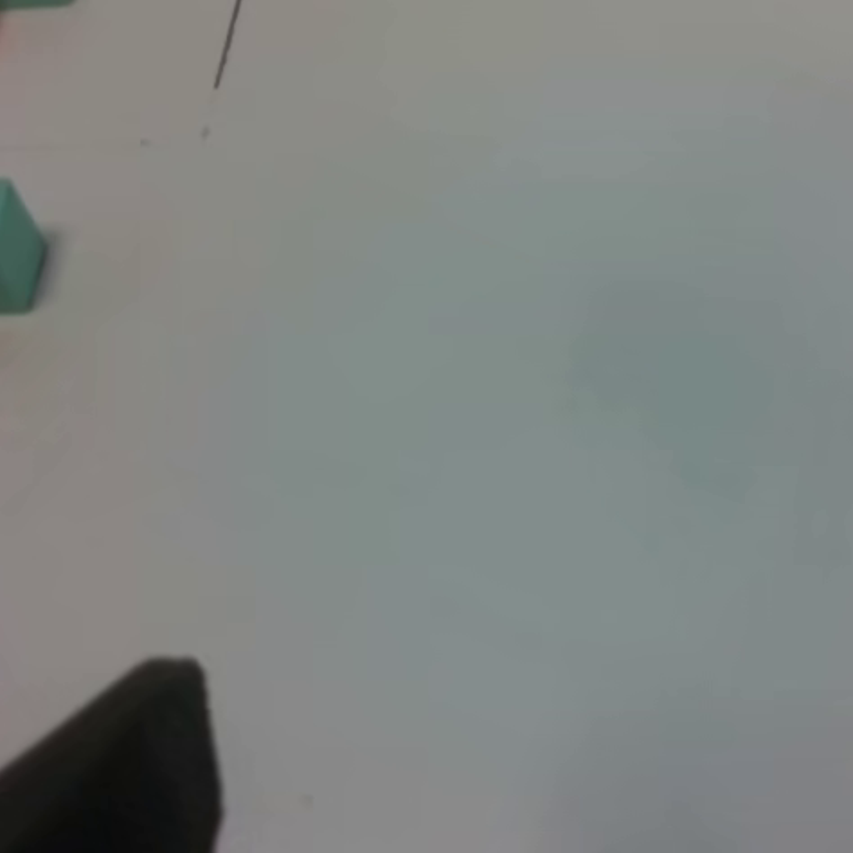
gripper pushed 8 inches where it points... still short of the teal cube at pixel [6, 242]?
Yep.
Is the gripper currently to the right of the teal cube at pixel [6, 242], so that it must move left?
Yep.
